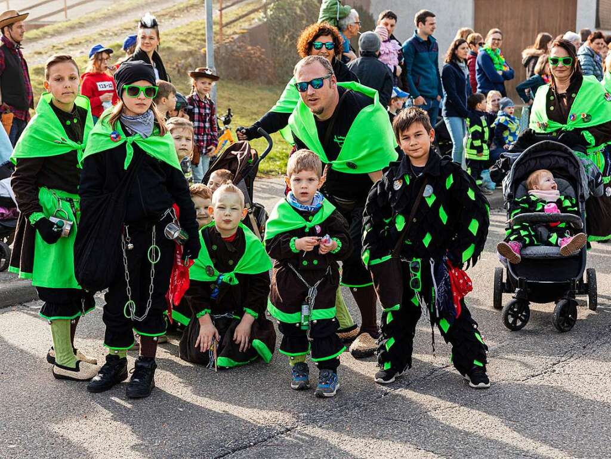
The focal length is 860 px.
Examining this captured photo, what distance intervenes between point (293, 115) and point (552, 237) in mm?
2136

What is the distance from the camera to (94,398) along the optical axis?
5129mm

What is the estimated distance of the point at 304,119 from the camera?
5883 mm

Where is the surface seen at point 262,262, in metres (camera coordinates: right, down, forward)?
(-0.29, 0.22, 5.83)

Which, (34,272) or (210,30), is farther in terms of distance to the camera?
(210,30)

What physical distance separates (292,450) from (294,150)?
2512 mm

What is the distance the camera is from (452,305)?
16.9 ft

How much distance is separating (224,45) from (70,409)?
17225 millimetres

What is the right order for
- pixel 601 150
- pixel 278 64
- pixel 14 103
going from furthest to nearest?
pixel 278 64
pixel 14 103
pixel 601 150

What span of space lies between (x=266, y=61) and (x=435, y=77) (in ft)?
33.3

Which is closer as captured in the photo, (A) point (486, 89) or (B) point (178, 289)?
(B) point (178, 289)

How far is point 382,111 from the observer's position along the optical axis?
19.2ft

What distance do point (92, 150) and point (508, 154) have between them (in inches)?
137

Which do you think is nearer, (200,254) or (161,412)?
(161,412)

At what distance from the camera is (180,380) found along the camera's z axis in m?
5.46

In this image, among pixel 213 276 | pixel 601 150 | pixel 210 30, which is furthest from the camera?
pixel 210 30

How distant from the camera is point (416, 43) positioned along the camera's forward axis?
1184 cm

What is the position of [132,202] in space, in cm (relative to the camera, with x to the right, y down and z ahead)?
(-101, -15, 503)

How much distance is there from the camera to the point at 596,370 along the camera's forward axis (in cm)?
543

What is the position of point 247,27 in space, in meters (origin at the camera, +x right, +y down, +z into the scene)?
(-1.49, -5.21, 22.36)

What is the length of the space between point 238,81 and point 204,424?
55.7ft

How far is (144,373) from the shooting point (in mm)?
5230

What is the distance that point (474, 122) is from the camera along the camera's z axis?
39.2 ft
